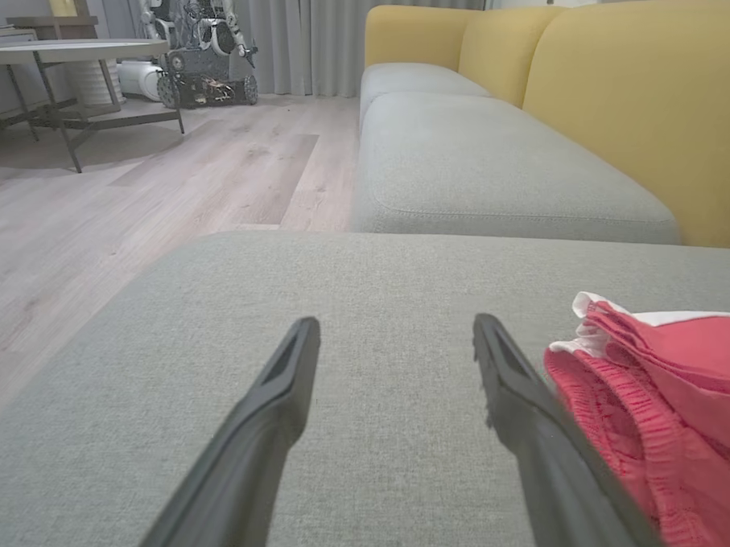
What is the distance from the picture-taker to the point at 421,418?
0.236 meters

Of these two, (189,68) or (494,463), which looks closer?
(494,463)

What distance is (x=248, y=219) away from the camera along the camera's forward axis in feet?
4.495

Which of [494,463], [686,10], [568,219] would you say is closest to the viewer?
[494,463]

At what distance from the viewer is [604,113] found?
3.128 ft

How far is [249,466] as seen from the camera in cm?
6.6

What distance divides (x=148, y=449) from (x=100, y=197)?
1.570 meters

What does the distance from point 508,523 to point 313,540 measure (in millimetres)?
97

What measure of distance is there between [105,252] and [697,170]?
1434 mm

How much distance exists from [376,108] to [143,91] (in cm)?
248.2

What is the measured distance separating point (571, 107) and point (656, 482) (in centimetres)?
121.6

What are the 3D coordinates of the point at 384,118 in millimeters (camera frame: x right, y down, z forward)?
(56, -438, 1133)

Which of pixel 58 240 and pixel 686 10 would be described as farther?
pixel 58 240

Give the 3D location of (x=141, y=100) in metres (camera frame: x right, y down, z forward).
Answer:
(-1.644, -1.272, 3.036)

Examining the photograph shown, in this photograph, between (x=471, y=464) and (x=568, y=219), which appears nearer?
(x=471, y=464)

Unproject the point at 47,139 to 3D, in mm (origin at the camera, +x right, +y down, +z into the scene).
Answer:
(-1658, -702, 2151)

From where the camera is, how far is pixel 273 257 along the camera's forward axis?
0.420 m

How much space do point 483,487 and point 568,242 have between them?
1.163 feet

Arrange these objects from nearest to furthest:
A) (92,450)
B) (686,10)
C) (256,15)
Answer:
1. (92,450)
2. (686,10)
3. (256,15)

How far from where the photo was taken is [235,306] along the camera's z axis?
34.3 cm

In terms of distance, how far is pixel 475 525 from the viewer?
18.5 cm

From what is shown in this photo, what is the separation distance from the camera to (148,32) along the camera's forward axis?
3003 millimetres

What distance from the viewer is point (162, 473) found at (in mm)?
215
